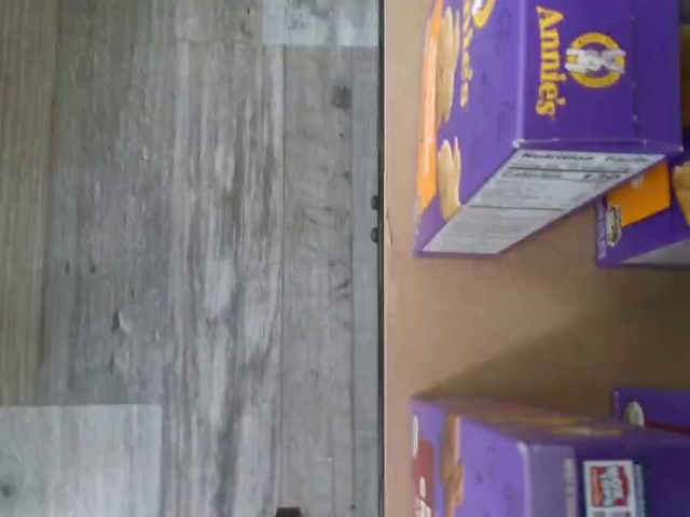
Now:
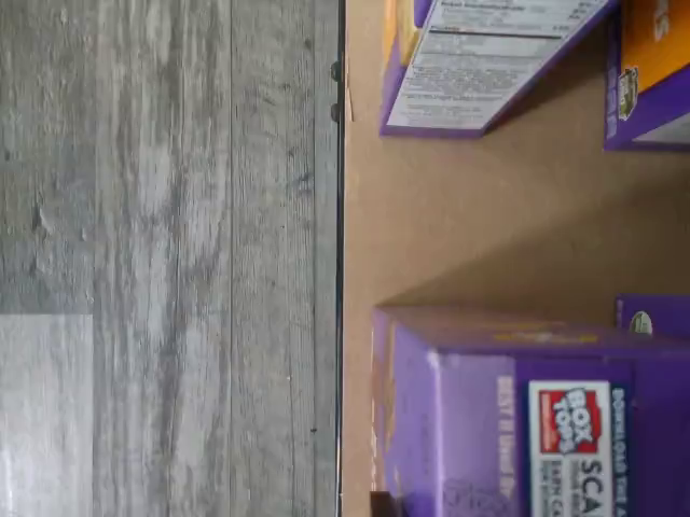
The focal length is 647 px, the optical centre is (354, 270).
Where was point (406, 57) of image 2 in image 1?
[449, 217]
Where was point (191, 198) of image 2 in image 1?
[248, 303]
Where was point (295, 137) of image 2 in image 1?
[336, 251]
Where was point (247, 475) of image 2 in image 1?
out of view
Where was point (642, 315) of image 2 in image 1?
[634, 404]
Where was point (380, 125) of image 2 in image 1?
[415, 249]
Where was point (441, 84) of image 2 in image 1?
[472, 230]
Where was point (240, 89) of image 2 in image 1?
[291, 212]
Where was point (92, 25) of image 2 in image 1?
[168, 161]
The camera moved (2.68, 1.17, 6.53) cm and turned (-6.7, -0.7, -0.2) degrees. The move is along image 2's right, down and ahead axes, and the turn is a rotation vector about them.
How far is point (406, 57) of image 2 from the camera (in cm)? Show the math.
Match in image 1: (449, 217)
Lens distortion: small
Without the rotation = (449, 217) rotated by (6.7, 0.7, 0.2) degrees = (459, 140)
Disparity in y = 140 - 57 = 83 px
Pixels from centre = 140 - 270 = -130 px
Depth = (focal length * move down - pixels from centre * move ahead) / disparity = (647 * 1.17 - (-130) * 6.53) / 83 = (756.99 - (-848.9)) / 83 = 1605.89 / 83 = 19.3 cm
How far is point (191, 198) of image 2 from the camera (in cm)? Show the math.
Match in image 1: (248, 303)
Lens distortion: small
Without the rotation = (248, 303) rotated by (6.7, 0.7, 0.2) degrees = (256, 227)
Disparity in x = 256 - 191 = 65 px
Pixels from centre = 256 - 354 = -98 px
Depth = (focal length * move right - pixels from centre * move ahead) / disparity = (647 * 2.68 - (-98) * 6.53) / 65 = (1733.96 - (-639.94)) / 65 = 2373.9 / 65 = 36.5 cm
